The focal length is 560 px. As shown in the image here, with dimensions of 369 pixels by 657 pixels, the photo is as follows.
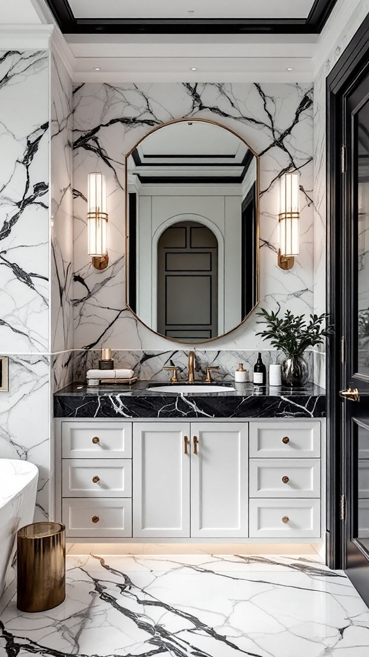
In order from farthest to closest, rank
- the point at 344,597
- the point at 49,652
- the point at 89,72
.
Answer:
the point at 89,72, the point at 344,597, the point at 49,652

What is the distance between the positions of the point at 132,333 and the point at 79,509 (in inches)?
40.8

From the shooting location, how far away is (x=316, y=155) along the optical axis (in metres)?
3.17

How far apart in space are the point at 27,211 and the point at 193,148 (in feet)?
3.55

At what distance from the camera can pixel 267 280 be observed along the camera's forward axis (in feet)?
10.9

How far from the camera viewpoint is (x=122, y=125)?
3295mm

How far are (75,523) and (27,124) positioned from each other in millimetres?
2007

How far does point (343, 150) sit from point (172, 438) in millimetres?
1634

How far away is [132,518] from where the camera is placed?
9.28 feet

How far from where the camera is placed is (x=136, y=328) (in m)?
3.32

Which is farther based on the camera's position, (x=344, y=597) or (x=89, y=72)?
(x=89, y=72)

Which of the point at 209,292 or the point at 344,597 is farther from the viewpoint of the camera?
the point at 209,292

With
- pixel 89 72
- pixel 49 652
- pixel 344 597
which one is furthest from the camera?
pixel 89 72

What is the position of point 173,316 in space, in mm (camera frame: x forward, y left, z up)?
(3281, 62, 70)

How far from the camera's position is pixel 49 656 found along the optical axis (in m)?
2.01

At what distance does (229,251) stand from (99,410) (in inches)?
47.3

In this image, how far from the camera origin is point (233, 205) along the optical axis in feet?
10.8

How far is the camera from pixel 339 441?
2721 millimetres

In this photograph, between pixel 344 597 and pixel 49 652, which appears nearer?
pixel 49 652

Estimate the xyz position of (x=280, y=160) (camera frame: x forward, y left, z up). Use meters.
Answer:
(3.30, -0.57, 0.99)

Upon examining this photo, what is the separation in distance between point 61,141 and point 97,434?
1.57 metres

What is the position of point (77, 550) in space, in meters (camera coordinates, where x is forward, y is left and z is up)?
(2.98, 0.57, -1.19)

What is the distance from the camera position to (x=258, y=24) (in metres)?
2.89
